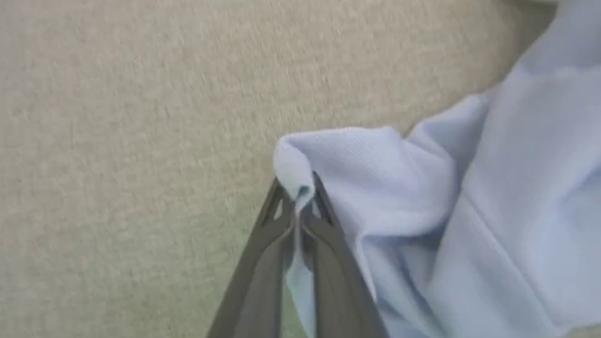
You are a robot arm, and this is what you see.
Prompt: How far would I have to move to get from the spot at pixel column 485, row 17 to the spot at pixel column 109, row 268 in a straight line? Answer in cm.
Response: Looks like 20.5 cm.

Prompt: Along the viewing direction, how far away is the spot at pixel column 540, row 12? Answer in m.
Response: 0.138 m from the camera.

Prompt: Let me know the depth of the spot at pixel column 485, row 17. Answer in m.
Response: 0.139 m from the camera.

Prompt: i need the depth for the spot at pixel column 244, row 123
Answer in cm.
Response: Around 13.7 cm.

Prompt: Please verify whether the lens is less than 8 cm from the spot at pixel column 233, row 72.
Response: no

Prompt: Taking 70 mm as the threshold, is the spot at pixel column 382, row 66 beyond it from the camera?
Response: yes

